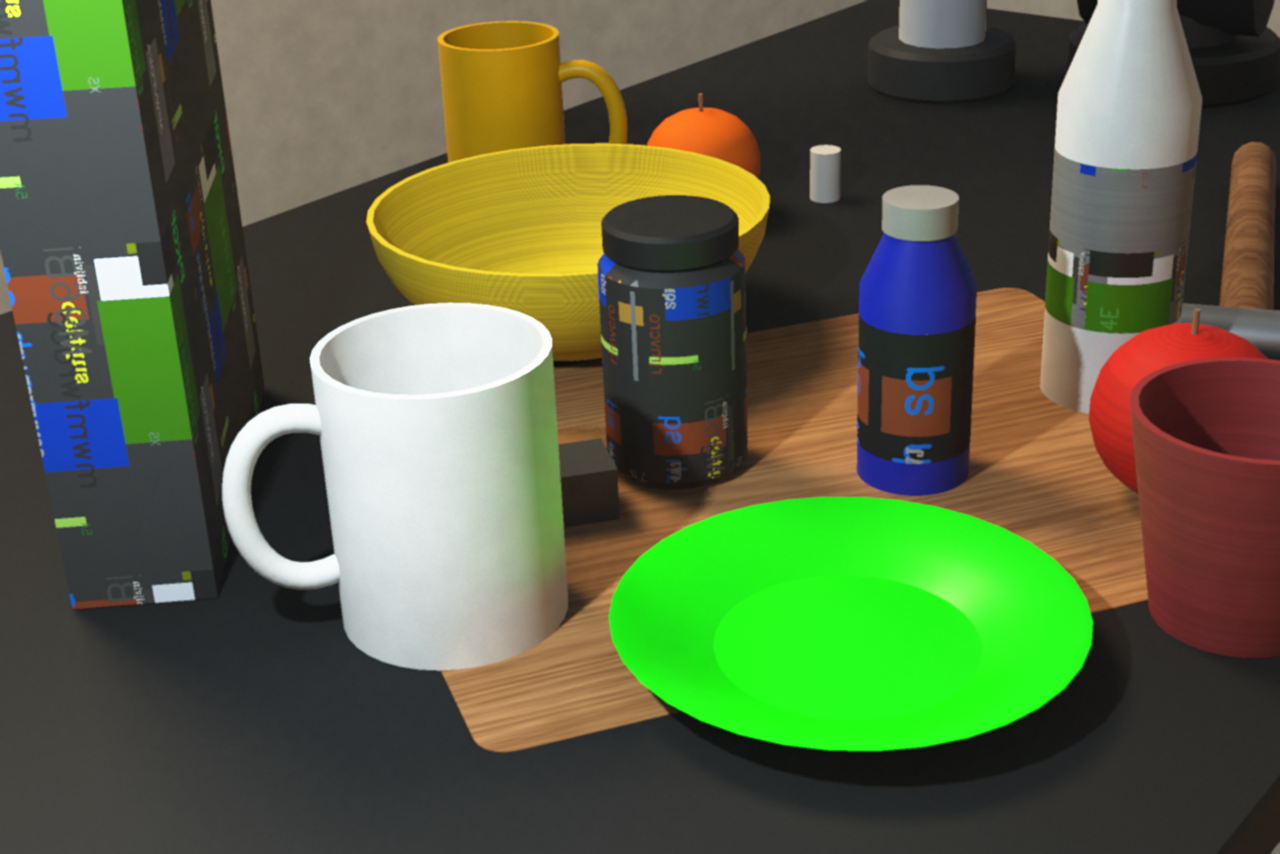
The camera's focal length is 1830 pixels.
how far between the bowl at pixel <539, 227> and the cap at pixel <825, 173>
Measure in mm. ~194 millimetres
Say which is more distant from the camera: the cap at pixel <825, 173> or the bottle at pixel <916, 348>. the cap
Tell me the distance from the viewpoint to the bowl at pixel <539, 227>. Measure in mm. ~997 millimetres
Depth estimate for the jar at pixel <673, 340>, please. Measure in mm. ~738 millimetres
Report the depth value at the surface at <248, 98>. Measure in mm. ~3454 millimetres
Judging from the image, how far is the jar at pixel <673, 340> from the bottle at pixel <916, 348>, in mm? ~97 millimetres
